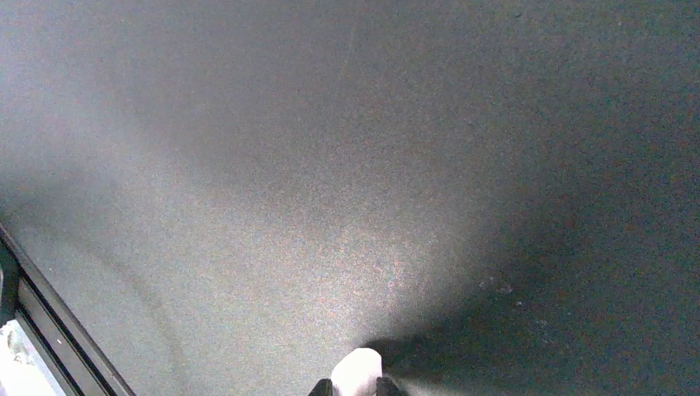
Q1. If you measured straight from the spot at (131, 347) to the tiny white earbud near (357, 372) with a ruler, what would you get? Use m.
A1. 0.155

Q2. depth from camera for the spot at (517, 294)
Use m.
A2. 0.095

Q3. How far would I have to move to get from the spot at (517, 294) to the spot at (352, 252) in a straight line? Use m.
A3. 0.050

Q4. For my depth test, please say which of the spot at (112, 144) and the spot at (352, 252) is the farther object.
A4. spot at (112, 144)

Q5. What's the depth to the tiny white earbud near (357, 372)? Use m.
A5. 0.103

